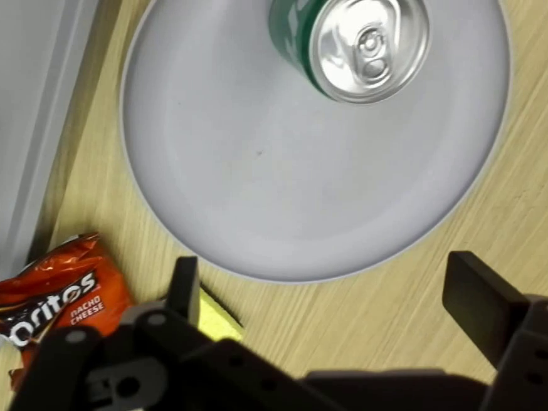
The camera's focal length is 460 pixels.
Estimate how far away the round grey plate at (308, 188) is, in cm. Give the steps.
Actual span ≈ 26.4 cm
Opposite edges: (125, 141), (495, 141)
Span in pixels = 495 - 125 = 370 px
Depth = focal length * actual span / span in pixels = 460 * 26.4 / 370 = 32.8 cm
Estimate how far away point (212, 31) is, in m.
0.287
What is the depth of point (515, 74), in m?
0.319
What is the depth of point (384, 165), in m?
0.344
